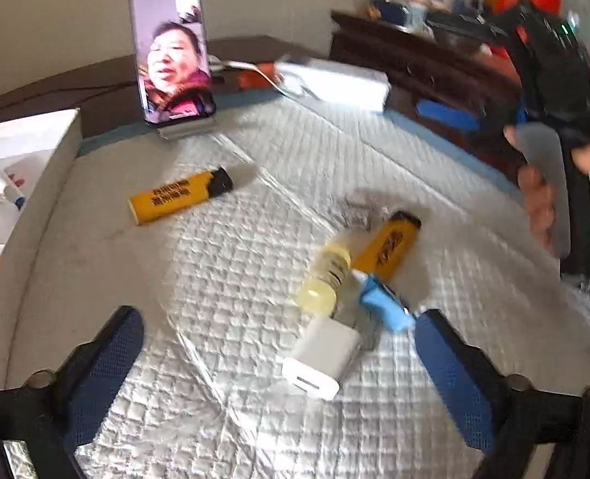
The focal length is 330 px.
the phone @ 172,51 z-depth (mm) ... 271
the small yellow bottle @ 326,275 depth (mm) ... 180
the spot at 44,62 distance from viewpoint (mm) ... 445
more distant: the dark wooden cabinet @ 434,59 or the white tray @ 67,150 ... dark wooden cabinet
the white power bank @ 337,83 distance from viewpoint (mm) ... 380
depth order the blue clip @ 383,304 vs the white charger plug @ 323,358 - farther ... blue clip
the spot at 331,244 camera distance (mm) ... 200
